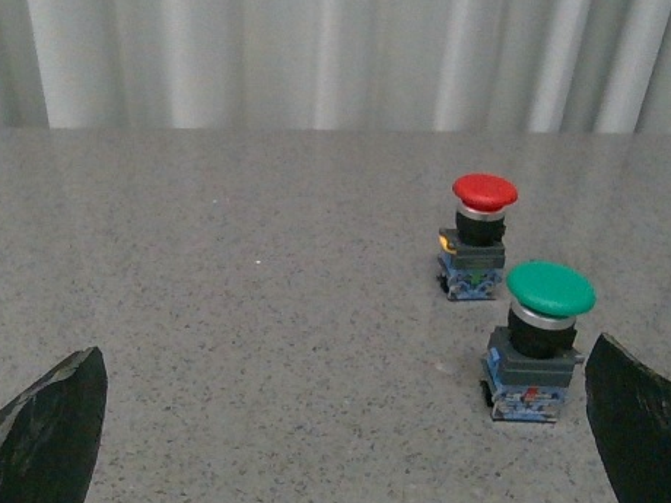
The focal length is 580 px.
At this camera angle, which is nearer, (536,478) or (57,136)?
(536,478)

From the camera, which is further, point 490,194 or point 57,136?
point 57,136

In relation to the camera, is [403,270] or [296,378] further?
[403,270]

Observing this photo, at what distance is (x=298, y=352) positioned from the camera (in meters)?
0.331

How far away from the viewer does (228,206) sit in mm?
484

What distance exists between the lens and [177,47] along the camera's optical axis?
600 millimetres

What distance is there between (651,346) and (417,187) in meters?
0.238

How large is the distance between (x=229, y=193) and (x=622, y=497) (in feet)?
1.453

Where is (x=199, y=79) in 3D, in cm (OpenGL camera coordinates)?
(-15.0, 18.9, -62.3)

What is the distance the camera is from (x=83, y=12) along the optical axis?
583mm

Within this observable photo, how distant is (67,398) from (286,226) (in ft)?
1.251

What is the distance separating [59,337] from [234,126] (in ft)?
1.283

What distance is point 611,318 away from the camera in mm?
382

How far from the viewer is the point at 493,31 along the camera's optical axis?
63.5 cm

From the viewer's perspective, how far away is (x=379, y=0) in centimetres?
61.2

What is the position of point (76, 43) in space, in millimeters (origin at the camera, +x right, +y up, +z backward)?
(-276, 223, -592)

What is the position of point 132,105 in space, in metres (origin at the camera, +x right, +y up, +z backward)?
(-0.234, 0.168, -0.648)

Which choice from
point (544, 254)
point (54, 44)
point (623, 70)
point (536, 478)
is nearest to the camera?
point (536, 478)

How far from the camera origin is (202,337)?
336 millimetres

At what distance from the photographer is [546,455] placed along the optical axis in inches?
11.13

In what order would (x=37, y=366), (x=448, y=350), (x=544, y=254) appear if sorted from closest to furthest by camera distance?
(x=37, y=366) < (x=448, y=350) < (x=544, y=254)

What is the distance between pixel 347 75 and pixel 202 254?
0.315 m
